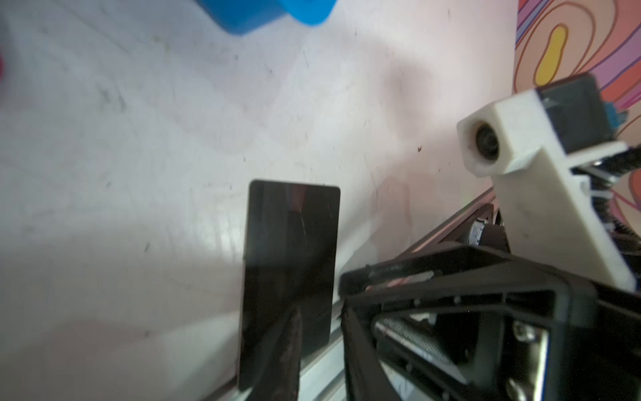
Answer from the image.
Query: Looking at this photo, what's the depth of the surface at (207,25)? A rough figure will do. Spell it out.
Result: Seven centimetres
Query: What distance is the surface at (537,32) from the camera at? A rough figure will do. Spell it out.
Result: Forty-three centimetres
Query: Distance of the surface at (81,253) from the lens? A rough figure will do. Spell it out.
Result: Six centimetres
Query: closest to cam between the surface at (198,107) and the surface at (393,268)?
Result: The surface at (198,107)
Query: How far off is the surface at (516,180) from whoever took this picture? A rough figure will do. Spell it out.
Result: Eleven centimetres
